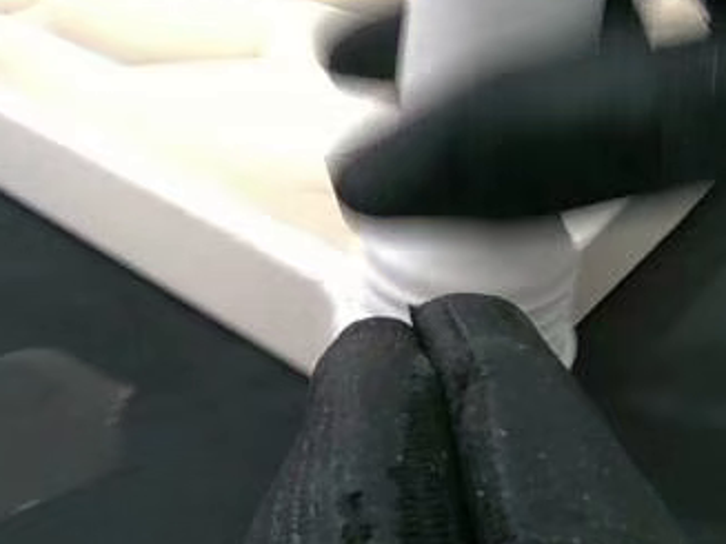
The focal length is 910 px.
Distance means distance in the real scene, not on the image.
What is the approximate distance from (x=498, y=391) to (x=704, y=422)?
0.16 meters

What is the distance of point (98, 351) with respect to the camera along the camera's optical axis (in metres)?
0.23

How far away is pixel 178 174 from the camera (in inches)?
9.98

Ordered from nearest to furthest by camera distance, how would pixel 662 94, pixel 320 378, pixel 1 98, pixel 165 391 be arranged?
pixel 320 378
pixel 662 94
pixel 165 391
pixel 1 98

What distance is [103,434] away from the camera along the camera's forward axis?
0.20 m

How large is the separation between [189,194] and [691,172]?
13.4 cm

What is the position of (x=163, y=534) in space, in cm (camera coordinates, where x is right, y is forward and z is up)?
(-3.9, 17.9, -5.1)

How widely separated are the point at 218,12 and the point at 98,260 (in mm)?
130

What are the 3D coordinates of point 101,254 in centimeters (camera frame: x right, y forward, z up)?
(-7.8, 27.1, 0.5)

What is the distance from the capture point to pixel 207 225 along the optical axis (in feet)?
0.73

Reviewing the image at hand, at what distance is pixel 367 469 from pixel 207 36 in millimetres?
308

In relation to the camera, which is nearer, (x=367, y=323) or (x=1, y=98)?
(x=367, y=323)

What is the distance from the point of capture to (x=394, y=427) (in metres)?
0.07

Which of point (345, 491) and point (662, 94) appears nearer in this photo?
point (345, 491)

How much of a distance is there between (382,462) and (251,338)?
0.16 m

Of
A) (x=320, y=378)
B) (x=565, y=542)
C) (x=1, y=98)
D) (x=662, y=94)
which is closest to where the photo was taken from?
(x=565, y=542)

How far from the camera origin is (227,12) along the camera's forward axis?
35.2cm

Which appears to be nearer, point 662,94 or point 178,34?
point 662,94

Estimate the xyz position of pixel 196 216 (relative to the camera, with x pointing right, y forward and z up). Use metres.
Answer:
(-0.041, 0.226, 0.014)

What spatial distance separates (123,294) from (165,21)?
5.72 inches

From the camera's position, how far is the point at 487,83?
14.0cm

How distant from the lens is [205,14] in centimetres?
35.3

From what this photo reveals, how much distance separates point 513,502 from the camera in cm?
6.4
